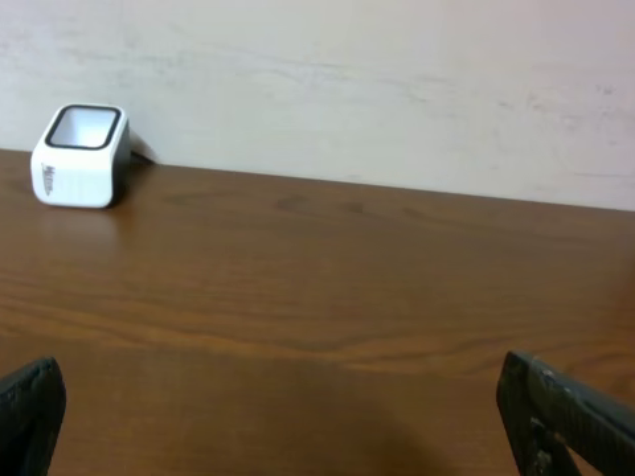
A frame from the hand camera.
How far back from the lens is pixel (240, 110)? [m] About 0.554m
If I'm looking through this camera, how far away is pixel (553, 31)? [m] About 0.523m
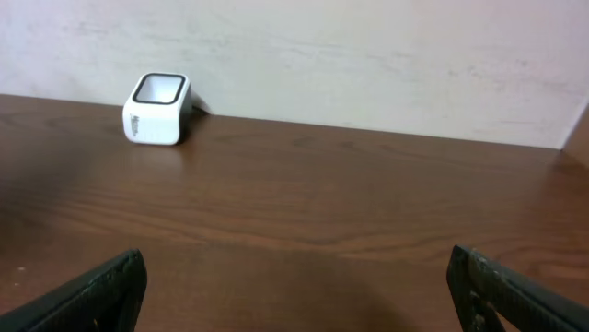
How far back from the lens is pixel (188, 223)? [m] About 0.338m
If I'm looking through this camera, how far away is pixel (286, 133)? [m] About 0.561m
